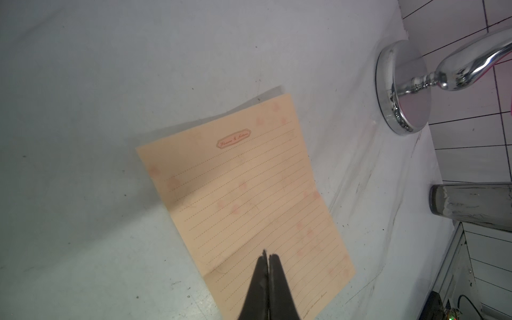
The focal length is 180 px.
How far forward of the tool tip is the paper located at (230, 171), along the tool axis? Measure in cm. 7.8
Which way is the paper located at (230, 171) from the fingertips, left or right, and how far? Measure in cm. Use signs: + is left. +2.7
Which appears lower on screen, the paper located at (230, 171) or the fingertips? the fingertips
